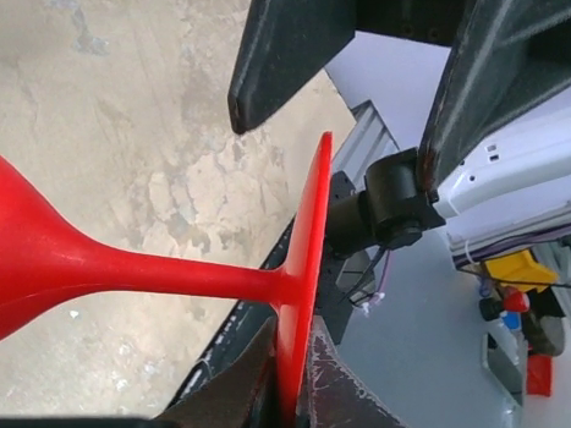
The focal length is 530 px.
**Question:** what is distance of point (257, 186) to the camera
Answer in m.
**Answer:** 0.560 m

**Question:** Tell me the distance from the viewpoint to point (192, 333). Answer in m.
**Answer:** 0.431 m

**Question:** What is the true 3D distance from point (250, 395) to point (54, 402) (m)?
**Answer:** 0.294 m

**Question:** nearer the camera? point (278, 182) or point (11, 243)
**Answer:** point (11, 243)

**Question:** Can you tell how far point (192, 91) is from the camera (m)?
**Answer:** 0.533 m

